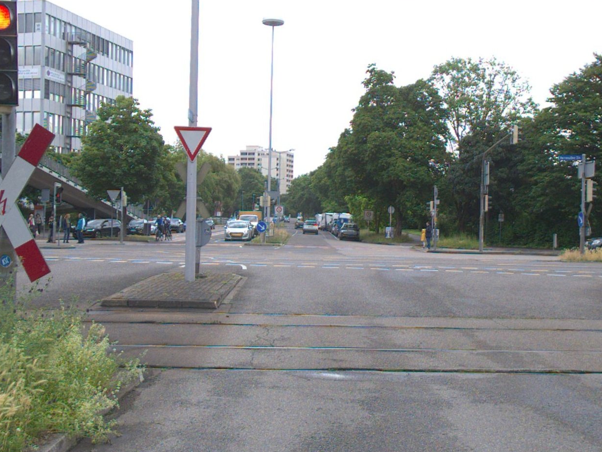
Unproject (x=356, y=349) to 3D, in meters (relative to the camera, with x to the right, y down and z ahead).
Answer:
(0.68, 1.43, 9.63)

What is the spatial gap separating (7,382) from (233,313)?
8249 millimetres

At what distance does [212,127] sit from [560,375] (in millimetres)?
10758

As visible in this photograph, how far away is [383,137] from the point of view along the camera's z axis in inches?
2543

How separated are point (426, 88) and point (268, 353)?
5991 centimetres

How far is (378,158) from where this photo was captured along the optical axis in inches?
2575

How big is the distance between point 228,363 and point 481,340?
3.76 meters

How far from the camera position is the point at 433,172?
71.3m

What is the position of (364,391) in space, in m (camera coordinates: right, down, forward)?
(0.58, 1.41, 7.10)

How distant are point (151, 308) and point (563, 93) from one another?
4891 cm

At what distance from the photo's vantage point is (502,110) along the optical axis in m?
69.5

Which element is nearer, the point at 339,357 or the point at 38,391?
the point at 38,391

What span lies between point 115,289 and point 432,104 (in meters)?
53.7

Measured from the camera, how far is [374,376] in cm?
789

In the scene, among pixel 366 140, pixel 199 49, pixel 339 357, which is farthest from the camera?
pixel 366 140

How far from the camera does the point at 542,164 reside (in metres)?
55.5

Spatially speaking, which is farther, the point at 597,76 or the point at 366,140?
the point at 366,140

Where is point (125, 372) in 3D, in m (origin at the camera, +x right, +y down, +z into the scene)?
(-1.61, 1.27, 7.18)

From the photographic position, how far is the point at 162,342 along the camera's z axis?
985cm

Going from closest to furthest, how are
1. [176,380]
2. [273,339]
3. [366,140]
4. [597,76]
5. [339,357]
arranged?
[176,380] → [339,357] → [273,339] → [597,76] → [366,140]

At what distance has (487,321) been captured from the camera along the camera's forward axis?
12.6 meters

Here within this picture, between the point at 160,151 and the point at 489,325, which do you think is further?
the point at 160,151

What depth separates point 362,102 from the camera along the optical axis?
2664 inches
